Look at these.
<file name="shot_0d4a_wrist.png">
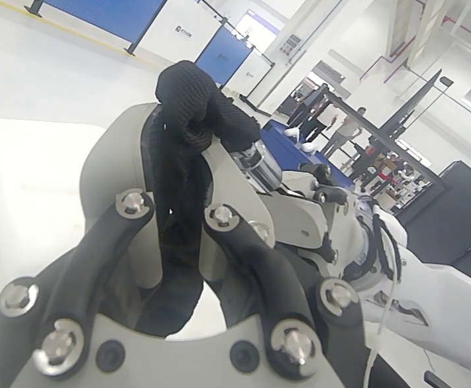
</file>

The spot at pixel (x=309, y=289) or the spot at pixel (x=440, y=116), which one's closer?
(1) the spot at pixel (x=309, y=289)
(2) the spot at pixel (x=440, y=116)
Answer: (1)
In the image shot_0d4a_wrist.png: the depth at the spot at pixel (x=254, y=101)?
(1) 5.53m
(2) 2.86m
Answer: (1)
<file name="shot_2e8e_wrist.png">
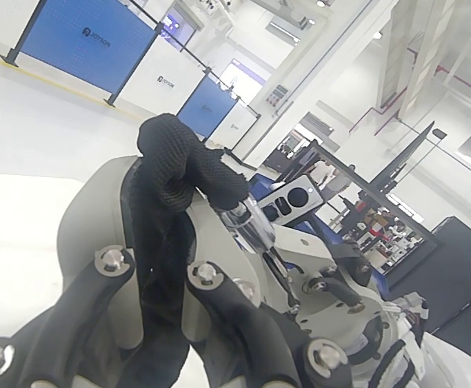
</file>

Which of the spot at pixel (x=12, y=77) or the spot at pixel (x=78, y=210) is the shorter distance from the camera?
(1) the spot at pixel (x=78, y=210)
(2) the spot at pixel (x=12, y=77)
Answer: (1)
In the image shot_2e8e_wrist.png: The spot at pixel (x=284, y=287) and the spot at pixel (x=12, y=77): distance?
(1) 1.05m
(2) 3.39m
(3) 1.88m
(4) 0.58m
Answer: (2)
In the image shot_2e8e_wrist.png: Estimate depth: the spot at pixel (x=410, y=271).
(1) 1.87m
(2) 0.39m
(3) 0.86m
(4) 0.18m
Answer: (1)
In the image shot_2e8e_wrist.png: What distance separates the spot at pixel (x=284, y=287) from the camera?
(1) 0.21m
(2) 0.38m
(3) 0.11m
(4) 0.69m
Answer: (1)
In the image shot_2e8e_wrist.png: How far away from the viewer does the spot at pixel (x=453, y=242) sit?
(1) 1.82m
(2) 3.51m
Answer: (1)
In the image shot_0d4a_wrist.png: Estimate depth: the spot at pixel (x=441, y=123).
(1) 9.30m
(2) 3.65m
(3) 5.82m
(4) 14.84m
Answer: (3)
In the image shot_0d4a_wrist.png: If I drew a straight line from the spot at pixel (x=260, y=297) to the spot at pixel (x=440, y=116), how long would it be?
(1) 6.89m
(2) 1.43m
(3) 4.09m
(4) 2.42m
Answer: (1)
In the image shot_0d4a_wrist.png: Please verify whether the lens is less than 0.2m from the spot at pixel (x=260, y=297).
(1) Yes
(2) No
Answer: (1)
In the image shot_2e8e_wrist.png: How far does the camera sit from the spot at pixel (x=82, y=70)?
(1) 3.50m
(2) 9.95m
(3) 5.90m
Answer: (1)
